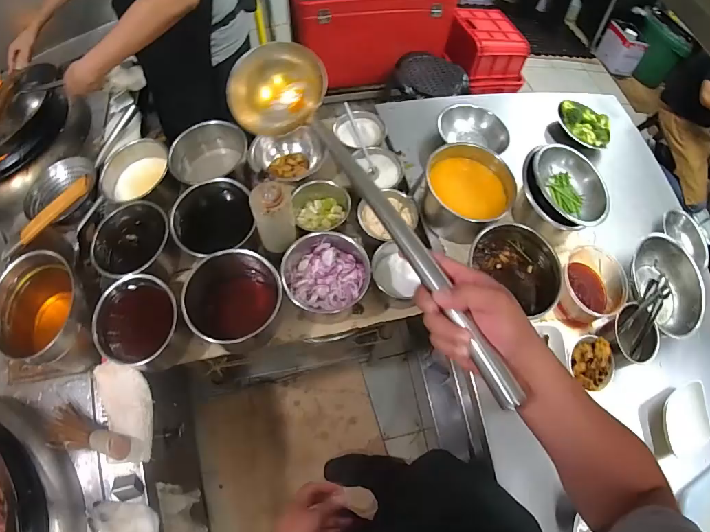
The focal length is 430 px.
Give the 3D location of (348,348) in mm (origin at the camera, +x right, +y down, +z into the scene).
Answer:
(-19, 255, 1302)

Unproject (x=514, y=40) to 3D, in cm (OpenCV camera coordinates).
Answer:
(76.7, -106.6, 168.2)

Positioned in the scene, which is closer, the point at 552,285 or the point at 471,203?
the point at 552,285

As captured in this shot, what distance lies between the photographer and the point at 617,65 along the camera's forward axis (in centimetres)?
240.5

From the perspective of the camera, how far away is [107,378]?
0.746m

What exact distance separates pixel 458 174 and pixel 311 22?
1148 millimetres

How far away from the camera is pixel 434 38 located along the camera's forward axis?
68.49 inches

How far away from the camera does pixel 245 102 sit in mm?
610

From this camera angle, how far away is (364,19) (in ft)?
5.119

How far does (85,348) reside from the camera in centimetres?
78.5

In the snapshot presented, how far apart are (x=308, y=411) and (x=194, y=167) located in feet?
3.257

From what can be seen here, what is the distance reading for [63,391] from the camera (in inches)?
31.06

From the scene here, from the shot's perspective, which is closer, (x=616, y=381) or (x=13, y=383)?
(x=616, y=381)

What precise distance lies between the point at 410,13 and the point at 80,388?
179.7 cm

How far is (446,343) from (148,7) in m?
0.754

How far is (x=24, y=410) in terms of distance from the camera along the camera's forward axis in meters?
0.751

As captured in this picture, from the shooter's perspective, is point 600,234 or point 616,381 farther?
point 600,234

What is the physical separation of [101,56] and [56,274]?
0.760 m

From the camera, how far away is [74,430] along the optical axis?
28.99 inches

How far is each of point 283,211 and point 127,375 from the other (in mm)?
462

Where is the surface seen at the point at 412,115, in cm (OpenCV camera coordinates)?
(13.2, -33.8, 90.2)
